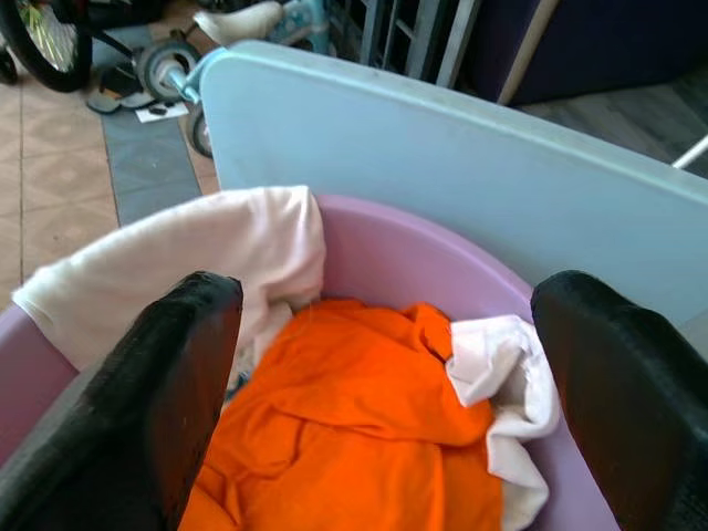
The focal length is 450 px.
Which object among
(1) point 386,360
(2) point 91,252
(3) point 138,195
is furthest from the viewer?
(3) point 138,195

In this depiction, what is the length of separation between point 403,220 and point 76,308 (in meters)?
0.199

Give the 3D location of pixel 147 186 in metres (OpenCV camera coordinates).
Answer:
(-0.495, -0.184, 1.073)

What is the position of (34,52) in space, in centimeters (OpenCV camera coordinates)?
(-75.2, -49.7, 105.4)

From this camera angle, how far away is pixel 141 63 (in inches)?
45.50

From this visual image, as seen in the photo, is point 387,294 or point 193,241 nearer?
point 193,241

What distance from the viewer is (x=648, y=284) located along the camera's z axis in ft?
0.965

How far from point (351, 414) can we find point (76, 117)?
1.277 metres

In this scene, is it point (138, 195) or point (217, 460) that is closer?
point (217, 460)

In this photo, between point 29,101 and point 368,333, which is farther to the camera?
point 29,101

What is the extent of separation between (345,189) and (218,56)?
0.420ft

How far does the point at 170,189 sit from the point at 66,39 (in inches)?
21.81

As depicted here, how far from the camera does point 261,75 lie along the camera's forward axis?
30.6 cm

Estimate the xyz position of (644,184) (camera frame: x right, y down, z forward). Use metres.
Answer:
(0.172, -0.046, 0.263)

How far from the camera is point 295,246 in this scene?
294 mm

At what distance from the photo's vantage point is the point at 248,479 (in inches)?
9.82

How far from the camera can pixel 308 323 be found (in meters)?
0.324

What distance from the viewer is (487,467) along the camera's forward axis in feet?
0.841

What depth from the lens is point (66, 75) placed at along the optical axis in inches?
46.22

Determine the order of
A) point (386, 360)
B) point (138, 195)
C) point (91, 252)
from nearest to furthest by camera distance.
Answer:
point (91, 252)
point (386, 360)
point (138, 195)

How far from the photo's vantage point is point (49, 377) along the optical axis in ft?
0.787

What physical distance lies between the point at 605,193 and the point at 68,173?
1.179 metres

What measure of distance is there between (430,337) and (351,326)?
2.30 inches
